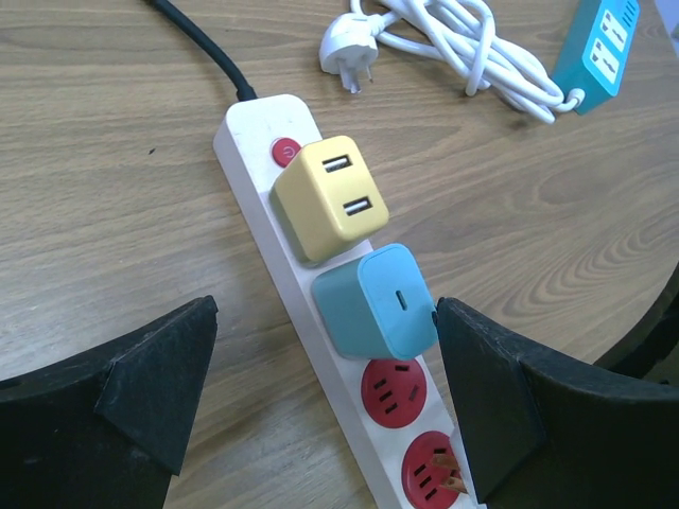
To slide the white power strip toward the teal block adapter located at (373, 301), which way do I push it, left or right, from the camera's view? Right
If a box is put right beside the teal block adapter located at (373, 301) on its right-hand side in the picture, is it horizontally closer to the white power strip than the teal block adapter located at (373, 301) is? No
